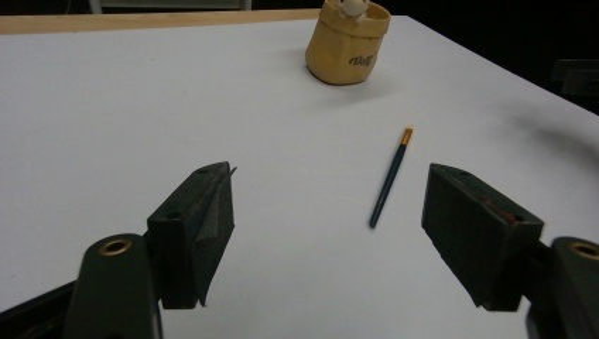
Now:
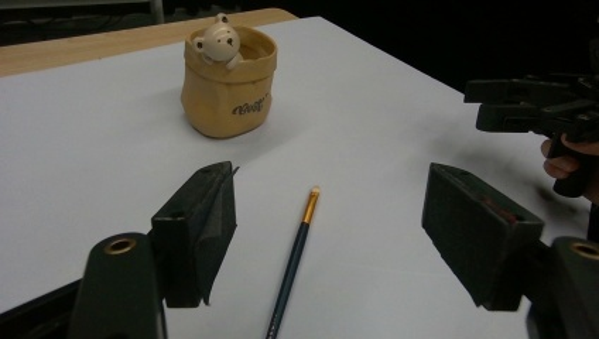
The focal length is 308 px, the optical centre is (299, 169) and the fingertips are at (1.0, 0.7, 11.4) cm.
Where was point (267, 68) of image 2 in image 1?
[382, 29]
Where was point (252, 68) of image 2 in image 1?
[372, 26]
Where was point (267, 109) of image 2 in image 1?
[371, 68]
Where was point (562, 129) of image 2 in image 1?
out of view
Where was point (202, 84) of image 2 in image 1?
[332, 35]
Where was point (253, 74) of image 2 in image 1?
[372, 31]
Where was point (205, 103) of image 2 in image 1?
[330, 52]
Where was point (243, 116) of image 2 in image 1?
[355, 67]
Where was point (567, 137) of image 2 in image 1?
out of view
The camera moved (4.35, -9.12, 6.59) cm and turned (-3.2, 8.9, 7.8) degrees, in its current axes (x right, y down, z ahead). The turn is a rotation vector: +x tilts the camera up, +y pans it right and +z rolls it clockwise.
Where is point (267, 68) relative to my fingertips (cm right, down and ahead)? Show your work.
Match in image 1: (382, 29)
Lens distortion: small
Without the rotation = (382, 29) rotated by (3.2, -8.9, -7.8) degrees = (313, 5)
Shift in y = 5 - 68 = -63 px
Pixels from centre = 5 - 169 = -164 px
Depth = (focal length · move down - pixels from centre · move ahead) / shift = (308 · (-9.12) - (-164) · 6.59) / (-63) = (-2808.96 - (-1080.76)) / (-63) = -1728.2 / (-63) = 27.4 cm
Right of the camera = (x - centre x) · depth / focal length = (267 - 299) · 27.4 / 308 = -2.8 cm
Down from the camera = (y - centre y) · depth / focal length = (68 - 169) · 27.4 / 308 = -9.0 cm
From the fingertips = (right, down, depth) - fingertips = (-2.8, -9.0, 27.4) - (1.0, 0.7, 11.4) = (-3.8, -9.7, 16.0) cm
Would the fingertips close on that exact spot? no
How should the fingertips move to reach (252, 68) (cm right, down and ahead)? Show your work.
Match in image 1: (372, 26)
Lens distortion: small
Without the rotation = (372, 26) rotated by (3.2, -8.9, -7.8) degrees = (303, 2)
Shift in y = 2 - 68 = -66 px
Pixels from centre = 2 - 169 = -167 px
Depth = (focal length · move down - pixels from centre · move ahead) / shift = (308 · (-9.12) - (-167) · 6.59) / (-66) = (-2808.96 - (-1100.53)) / (-66) = -1708.43 / (-66) = 25.9 cm
Right of the camera = (x - centre x) · depth / focal length = (252 - 299) · 25.9 / 308 = -4.0 cm
Down from the camera = (y - centre y) · depth / focal length = (68 - 169) · 25.9 / 308 = -8.5 cm
From the fingertips = (right, down, depth) - fingertips = (-4.0, -8.5, 25.9) - (1.0, 0.7, 11.4) = (-5.0, -9.2, 14.5) cm
Would the fingertips close on that exact spot? no
